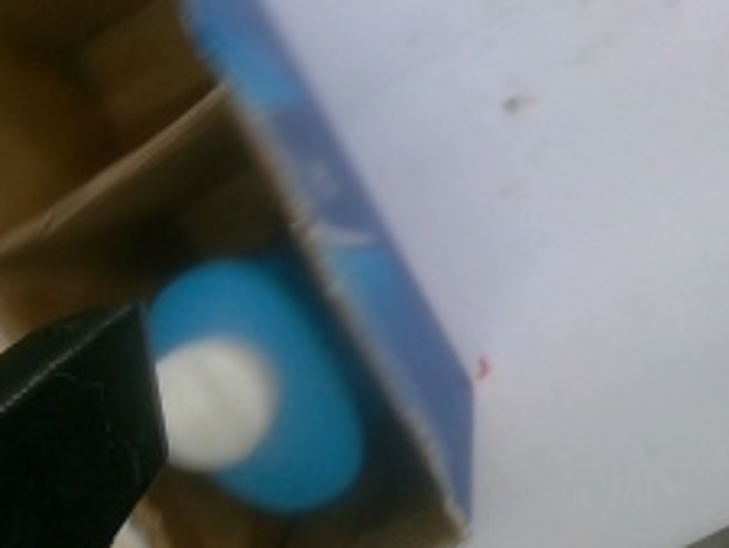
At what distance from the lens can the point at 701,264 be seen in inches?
13.60

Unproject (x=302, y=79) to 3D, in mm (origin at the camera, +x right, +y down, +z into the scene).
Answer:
(-29, -96, 358)

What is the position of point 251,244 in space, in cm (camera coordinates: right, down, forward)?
(-5.7, -1.5, 37.0)

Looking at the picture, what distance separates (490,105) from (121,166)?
0.200 metres

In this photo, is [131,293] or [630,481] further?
[630,481]

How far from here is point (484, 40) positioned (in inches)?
13.61

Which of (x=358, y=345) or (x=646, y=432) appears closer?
(x=358, y=345)

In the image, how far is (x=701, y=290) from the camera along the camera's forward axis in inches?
13.67

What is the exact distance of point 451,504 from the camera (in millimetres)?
210

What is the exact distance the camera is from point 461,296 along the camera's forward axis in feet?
1.195

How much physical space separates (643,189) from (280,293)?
21.4cm

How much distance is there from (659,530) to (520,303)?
150 mm

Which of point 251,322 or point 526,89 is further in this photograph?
point 526,89

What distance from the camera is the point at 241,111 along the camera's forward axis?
0.655ft

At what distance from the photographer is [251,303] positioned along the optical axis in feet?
0.700

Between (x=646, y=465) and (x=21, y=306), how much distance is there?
306mm

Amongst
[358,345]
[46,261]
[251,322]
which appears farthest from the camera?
[46,261]

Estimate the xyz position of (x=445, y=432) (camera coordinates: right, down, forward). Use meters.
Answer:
(0.029, 0.055, 0.242)

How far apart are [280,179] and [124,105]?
0.661 ft

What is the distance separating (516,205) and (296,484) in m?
0.196

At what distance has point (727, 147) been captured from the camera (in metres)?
0.336

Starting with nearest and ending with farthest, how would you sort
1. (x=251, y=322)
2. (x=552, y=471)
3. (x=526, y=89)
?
(x=251, y=322), (x=526, y=89), (x=552, y=471)

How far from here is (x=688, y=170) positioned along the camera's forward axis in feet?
1.117
